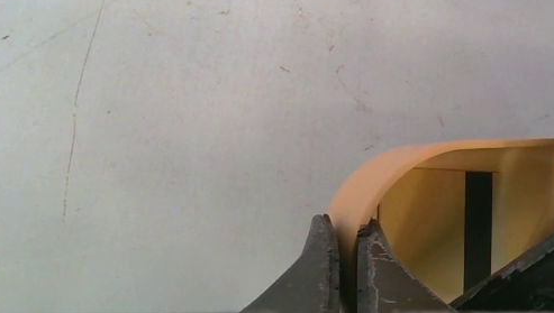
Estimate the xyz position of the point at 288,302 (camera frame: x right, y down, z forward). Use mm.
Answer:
(2, 25, 84)

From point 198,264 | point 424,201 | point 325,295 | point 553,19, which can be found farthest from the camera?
point 553,19

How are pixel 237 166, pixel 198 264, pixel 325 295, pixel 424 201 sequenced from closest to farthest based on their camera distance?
1. pixel 325 295
2. pixel 424 201
3. pixel 198 264
4. pixel 237 166

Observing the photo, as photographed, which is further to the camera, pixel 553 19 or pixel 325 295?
pixel 553 19

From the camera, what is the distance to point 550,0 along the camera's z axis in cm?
36.1

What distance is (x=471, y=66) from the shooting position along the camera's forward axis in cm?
32.2

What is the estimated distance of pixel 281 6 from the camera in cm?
34.8

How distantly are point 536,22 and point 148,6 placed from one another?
283mm

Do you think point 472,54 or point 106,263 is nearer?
point 106,263

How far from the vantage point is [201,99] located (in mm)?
304

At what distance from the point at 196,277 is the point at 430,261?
0.127 meters

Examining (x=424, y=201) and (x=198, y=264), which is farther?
(x=198, y=264)

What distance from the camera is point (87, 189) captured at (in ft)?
0.895

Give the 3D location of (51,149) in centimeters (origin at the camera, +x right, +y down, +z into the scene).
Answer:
(-12.1, -0.3, 28.6)

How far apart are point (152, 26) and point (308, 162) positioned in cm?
14.3

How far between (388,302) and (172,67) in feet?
0.861

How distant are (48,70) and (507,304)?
0.951 ft

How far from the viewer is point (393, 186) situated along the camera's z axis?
0.496ft

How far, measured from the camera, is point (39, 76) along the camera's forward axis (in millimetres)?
312

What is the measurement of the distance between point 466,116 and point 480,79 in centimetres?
3.6

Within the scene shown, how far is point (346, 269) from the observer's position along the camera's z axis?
0.328 feet

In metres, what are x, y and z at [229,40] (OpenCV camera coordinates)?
(-0.029, -0.076, 0.330)

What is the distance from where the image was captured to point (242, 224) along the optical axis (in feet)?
0.857
